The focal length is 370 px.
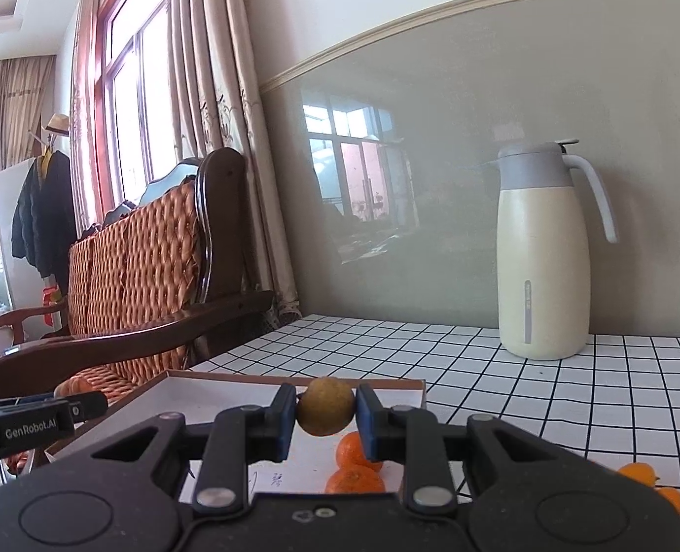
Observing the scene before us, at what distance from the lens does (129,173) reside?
160.1 cm

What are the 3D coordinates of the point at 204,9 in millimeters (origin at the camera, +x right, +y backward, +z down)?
(-349, -749, -729)

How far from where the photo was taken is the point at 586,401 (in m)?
0.300

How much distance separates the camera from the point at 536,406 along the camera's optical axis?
1.046ft

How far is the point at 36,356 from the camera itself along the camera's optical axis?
396 mm

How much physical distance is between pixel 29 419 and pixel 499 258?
0.491 m

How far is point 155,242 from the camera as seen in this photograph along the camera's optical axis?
2.832 feet

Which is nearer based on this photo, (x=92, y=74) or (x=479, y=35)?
(x=479, y=35)

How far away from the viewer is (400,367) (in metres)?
0.470

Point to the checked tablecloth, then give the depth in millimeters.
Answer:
(532, 365), 403 millimeters

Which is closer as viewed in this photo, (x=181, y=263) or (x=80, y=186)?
(x=181, y=263)

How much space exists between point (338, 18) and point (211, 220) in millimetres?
520

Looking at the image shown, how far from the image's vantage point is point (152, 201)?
3.009 ft

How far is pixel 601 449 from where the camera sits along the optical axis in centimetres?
22.6

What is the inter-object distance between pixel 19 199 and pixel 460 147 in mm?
2605

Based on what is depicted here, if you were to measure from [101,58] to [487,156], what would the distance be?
2.354 m

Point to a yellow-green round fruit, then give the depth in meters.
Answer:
(326, 406), 0.119 meters

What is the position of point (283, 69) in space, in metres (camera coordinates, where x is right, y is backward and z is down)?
(-0.129, -0.773, -0.495)

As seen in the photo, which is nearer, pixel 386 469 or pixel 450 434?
pixel 450 434
